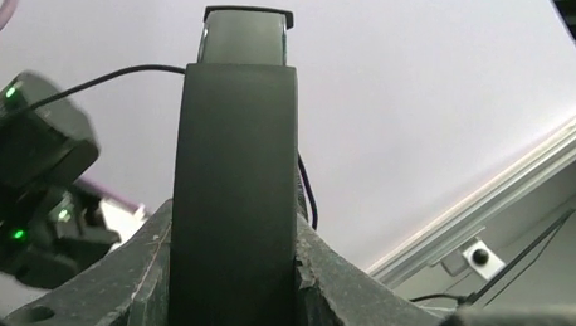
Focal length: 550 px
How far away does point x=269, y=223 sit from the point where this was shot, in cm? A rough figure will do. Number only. 11
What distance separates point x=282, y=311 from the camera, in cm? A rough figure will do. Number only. 10
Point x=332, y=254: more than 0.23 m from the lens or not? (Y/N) N.
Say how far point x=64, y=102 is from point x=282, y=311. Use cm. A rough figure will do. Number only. 28
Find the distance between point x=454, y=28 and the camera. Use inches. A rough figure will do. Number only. 31
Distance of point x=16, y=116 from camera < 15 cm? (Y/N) N.
